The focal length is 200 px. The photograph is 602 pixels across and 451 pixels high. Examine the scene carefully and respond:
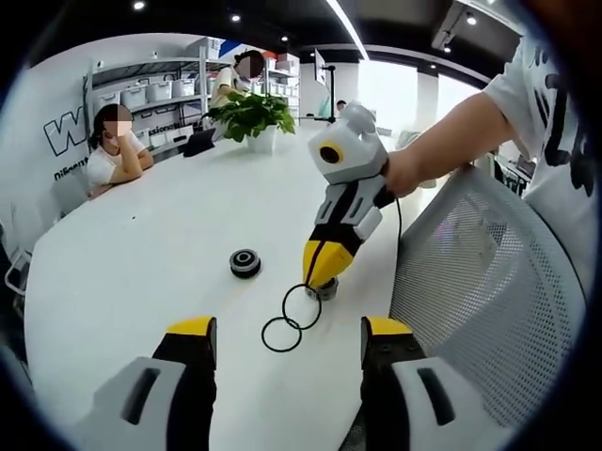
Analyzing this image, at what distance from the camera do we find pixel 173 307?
0.21 meters

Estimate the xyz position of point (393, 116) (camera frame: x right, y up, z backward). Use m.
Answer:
(2.441, 2.857, -4.052)

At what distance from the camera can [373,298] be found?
23.3 cm

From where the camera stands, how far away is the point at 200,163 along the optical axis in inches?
30.27

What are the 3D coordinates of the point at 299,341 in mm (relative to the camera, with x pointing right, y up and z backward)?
(2, -121, -189)

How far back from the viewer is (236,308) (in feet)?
0.73

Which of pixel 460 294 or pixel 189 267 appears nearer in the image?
pixel 460 294

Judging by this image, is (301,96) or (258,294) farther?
(301,96)

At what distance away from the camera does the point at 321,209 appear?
23.5cm

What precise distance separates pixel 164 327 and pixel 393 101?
559.6cm

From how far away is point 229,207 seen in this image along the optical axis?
1.406ft

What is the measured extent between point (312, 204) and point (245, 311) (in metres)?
0.28

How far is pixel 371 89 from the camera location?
394.0 cm

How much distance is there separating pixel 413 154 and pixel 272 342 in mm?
294

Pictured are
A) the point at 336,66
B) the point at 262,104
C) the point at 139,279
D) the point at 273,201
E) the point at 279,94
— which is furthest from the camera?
the point at 336,66

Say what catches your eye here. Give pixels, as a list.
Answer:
- rings (283, 334)

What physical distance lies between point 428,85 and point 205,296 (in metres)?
5.86

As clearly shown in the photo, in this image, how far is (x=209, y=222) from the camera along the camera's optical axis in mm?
376
